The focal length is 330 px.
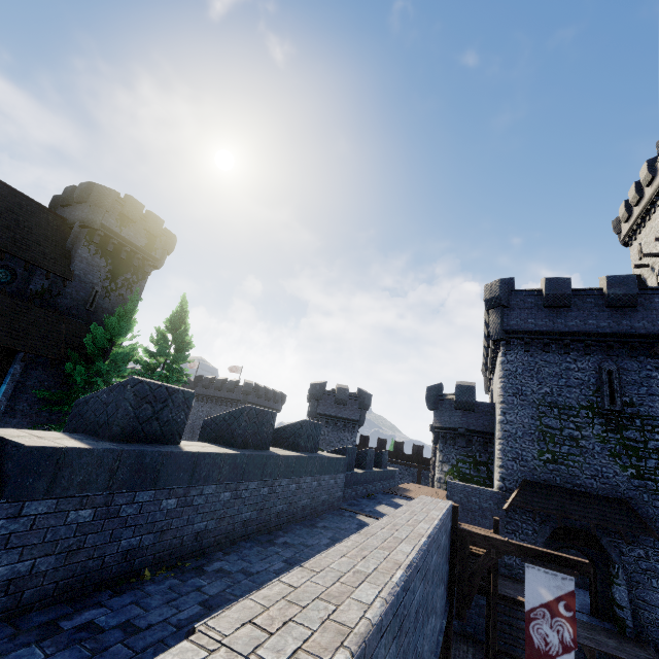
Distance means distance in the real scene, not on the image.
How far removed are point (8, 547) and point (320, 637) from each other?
3407 mm

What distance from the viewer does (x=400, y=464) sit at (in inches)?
1350

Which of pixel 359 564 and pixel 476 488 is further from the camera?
pixel 476 488

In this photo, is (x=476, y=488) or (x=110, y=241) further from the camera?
(x=110, y=241)

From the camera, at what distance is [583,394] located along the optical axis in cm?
1822

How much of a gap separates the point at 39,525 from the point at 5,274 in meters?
26.9

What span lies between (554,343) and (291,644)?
22.2 metres

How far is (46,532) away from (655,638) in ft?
75.8

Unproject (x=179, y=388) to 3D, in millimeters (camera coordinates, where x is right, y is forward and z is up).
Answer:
(-2721, 5984, -1075)

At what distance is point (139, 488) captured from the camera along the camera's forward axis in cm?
464

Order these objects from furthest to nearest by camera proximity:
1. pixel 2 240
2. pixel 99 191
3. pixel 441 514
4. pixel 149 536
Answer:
1. pixel 99 191
2. pixel 2 240
3. pixel 441 514
4. pixel 149 536

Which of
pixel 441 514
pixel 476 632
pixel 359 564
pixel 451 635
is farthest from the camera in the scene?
pixel 476 632

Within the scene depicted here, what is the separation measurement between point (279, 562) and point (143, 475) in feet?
10.2

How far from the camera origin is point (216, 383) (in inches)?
2031

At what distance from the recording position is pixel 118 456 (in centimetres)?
437

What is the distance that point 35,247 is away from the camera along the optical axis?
77.6ft

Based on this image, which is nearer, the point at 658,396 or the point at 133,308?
the point at 658,396

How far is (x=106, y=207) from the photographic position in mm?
26797

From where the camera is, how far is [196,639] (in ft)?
6.65

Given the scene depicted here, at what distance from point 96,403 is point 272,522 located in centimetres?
476

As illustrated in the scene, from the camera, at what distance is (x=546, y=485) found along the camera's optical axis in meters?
17.5

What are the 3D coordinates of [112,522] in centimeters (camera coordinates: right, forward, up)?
(-284, 432, -253)

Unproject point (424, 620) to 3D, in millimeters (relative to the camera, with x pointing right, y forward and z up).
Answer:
(1490, 5156, -4552)
